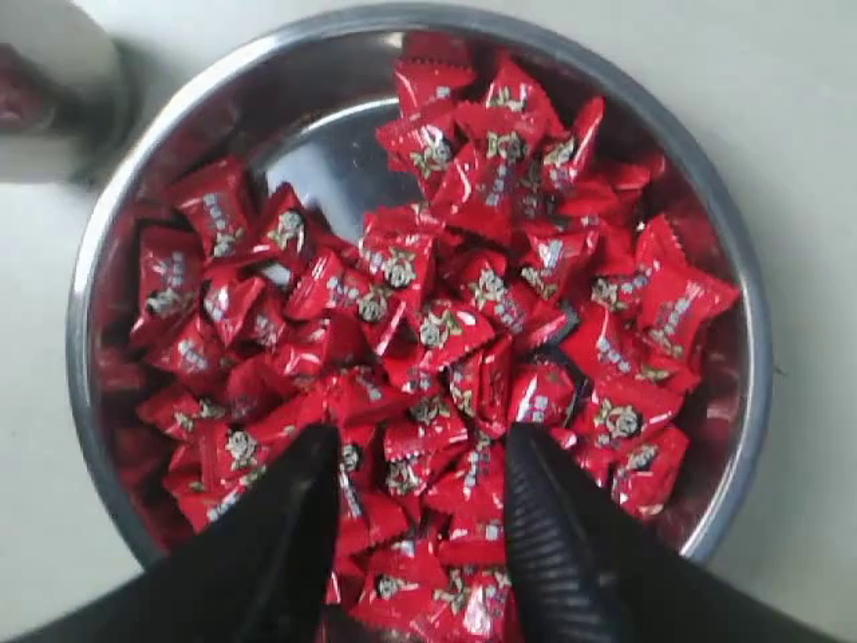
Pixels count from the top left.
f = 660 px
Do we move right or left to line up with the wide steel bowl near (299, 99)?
left
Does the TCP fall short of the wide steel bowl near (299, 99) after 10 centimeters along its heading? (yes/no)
Yes
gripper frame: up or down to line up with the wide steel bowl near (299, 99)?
Up
